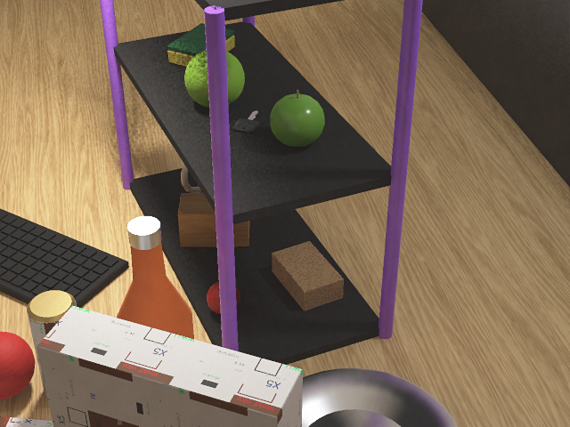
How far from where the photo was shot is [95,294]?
1226mm

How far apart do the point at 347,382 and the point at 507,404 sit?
0.186m

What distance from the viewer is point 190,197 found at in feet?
4.247

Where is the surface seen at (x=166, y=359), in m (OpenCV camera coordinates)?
(-0.094, 0.116, 0.729)

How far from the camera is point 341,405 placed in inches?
41.84

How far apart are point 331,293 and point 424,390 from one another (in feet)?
0.630

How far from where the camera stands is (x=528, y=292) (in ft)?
4.052

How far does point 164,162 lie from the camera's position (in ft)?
4.920

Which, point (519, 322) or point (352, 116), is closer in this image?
point (519, 322)

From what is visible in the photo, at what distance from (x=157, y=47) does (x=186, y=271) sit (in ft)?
1.043

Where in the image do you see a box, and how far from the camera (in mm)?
(307, 276), 1191 mm

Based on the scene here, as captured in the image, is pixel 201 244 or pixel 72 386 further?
pixel 201 244

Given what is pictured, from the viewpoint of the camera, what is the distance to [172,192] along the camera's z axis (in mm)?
1406

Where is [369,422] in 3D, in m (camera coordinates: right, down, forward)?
(0.095, 0.237, 1.045)

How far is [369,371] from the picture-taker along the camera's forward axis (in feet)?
3.561

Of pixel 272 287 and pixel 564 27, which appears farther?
pixel 564 27

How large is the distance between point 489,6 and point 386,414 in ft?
2.897

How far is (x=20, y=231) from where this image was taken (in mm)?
1317
